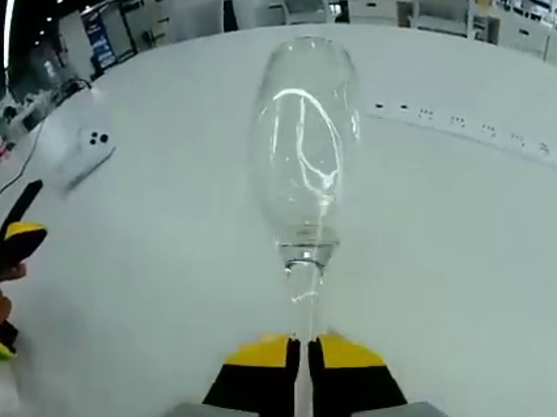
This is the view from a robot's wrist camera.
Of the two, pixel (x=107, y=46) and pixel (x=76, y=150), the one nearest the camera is pixel (x=76, y=150).
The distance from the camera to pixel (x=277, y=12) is 208.5 cm.
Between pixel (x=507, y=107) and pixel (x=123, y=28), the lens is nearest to pixel (x=507, y=107).
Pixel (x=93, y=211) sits 25.6 cm from the camera.
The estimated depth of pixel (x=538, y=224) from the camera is 14.0 cm.
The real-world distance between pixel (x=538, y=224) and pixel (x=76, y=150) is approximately 51.2 cm.
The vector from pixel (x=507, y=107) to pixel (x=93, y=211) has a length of 52.3 cm.
